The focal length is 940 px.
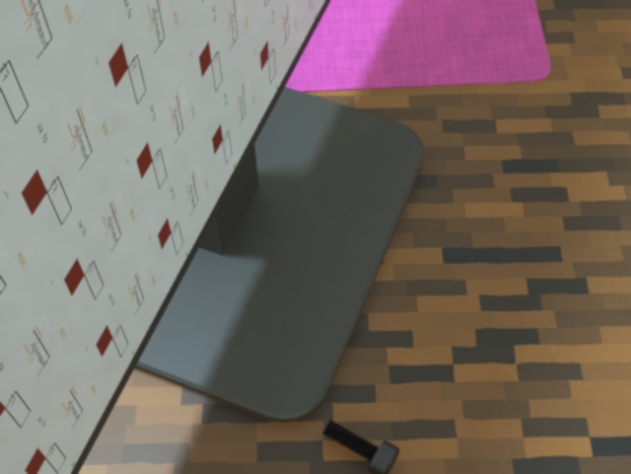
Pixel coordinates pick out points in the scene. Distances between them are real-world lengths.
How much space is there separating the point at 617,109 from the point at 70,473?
43.2 centimetres

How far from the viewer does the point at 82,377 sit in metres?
0.394

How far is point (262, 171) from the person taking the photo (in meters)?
0.601

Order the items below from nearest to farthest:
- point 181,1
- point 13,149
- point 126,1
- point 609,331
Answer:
point 13,149 → point 126,1 → point 181,1 → point 609,331

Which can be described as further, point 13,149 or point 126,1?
point 126,1

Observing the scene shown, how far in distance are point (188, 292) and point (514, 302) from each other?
195 millimetres

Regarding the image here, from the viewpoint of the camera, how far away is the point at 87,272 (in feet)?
1.193

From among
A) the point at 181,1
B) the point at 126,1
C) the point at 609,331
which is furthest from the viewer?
the point at 609,331

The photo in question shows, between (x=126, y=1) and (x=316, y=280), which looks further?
(x=316, y=280)

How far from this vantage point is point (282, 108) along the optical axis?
2.057 ft

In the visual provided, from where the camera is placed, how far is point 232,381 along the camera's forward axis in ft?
1.730

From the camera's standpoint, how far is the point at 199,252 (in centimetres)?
57.0

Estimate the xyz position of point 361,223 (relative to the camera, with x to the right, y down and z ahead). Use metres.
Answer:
(0.028, -0.008, 0.581)

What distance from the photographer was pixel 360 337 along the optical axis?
0.553m

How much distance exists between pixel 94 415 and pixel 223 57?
0.565ft

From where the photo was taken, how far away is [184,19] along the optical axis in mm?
374

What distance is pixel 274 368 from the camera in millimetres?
531

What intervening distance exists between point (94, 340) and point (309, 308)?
0.181m

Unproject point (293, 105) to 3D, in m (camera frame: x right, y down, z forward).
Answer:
(-0.015, -0.088, 0.628)

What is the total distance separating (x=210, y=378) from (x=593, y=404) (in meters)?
0.217

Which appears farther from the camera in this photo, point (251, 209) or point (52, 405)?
point (251, 209)

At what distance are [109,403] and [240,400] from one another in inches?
3.98

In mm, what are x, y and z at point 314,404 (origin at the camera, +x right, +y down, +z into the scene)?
(-1, 93, 521)
